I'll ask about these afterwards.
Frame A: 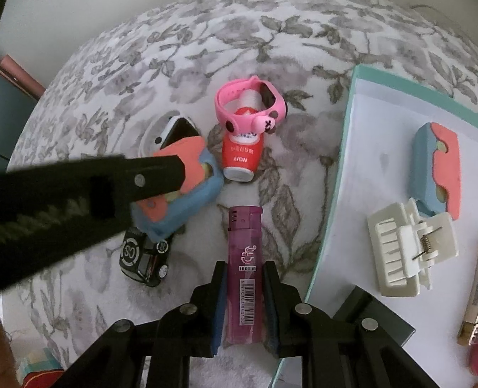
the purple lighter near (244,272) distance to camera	11.4 cm
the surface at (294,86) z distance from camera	17.1 cm
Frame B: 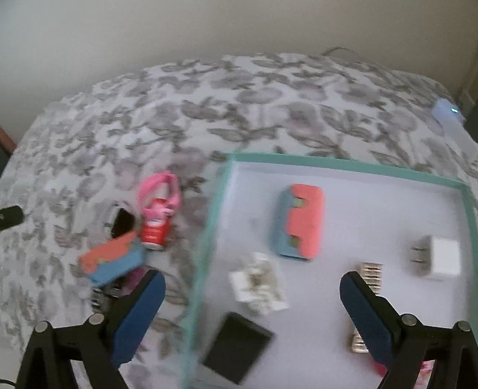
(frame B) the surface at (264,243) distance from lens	21.0 cm
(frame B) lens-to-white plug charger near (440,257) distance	14.1 cm
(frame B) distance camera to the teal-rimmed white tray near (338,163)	21.3 cm
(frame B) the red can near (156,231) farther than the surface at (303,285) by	3.6 cm
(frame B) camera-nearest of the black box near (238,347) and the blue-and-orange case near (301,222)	The black box
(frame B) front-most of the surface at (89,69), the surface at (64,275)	The surface at (64,275)
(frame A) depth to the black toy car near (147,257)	13.4 cm
